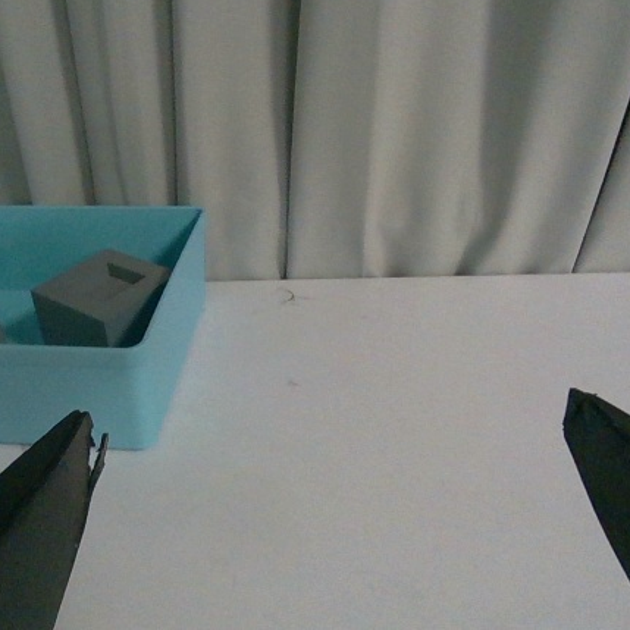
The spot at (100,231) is 7.4 cm above the tabletop.
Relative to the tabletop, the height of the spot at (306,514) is 0.0 cm.
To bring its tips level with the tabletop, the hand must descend 26.4 cm.
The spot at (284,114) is 18.5 cm above the tabletop.
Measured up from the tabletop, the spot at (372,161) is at 14.2 cm.
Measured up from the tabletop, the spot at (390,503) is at 0.0 cm.
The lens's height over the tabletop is 33.5 cm.
